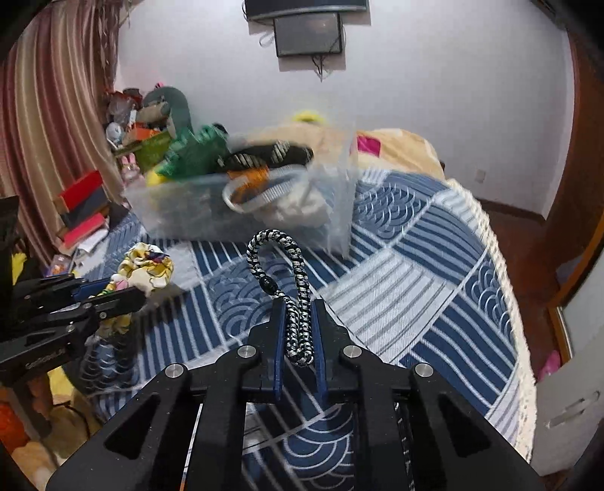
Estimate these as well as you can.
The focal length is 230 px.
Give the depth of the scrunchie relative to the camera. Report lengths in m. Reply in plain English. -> Roughly 0.15 meters.
